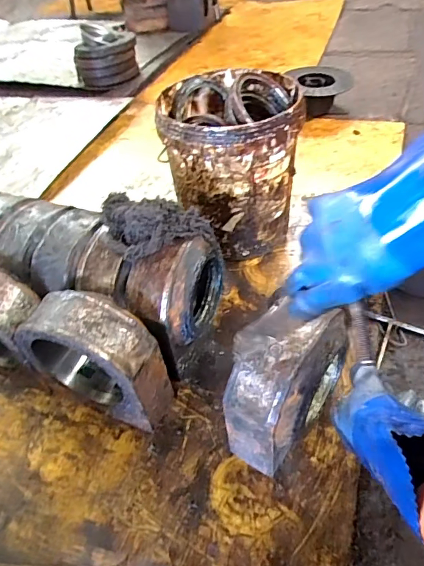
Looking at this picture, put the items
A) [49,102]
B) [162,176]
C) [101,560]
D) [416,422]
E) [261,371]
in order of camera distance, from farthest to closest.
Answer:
1. [49,102]
2. [162,176]
3. [101,560]
4. [261,371]
5. [416,422]

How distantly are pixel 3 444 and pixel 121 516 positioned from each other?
0.847 feet

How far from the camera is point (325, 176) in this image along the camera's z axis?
1308 millimetres

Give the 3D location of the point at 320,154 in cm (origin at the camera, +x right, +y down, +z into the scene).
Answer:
(36.0, -42.7, 140.1)

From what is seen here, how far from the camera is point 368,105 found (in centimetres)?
172.4

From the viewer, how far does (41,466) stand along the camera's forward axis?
714 mm

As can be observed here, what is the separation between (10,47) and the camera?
2296 mm

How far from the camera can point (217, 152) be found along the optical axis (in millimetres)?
806

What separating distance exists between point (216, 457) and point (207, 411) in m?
0.082

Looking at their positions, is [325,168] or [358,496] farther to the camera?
[325,168]

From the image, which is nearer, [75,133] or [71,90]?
[75,133]

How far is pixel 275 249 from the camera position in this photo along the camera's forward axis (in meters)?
1.050

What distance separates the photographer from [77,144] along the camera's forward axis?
1.521 m

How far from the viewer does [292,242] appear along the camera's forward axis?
106.6 centimetres

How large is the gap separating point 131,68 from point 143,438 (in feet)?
5.413

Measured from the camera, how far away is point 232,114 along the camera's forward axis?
836 mm

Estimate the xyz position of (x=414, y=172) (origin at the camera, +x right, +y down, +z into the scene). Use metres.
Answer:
(0.141, -0.077, 0.293)

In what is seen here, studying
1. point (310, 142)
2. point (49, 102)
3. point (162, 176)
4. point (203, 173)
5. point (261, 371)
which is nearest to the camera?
point (261, 371)

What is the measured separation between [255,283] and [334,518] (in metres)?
0.499

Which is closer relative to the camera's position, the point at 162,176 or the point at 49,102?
the point at 162,176

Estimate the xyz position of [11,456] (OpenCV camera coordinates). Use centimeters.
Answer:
(-34.8, 30.0, 72.8)

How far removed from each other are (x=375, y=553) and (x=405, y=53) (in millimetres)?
2457

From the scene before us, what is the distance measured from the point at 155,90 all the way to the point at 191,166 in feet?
3.820
